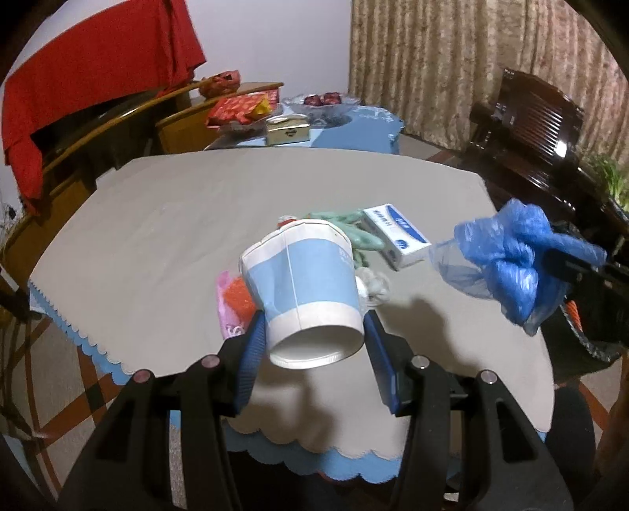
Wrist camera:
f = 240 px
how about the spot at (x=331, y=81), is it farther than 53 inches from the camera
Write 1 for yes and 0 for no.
1
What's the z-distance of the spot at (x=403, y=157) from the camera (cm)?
roughly 55 centimetres
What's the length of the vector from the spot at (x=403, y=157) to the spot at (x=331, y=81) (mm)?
roughly 2085 millimetres
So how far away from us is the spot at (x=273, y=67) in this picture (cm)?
roughly 149 centimetres
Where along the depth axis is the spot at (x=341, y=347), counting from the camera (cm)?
roughly 12 centimetres
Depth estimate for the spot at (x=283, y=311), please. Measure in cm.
roughly 11 centimetres
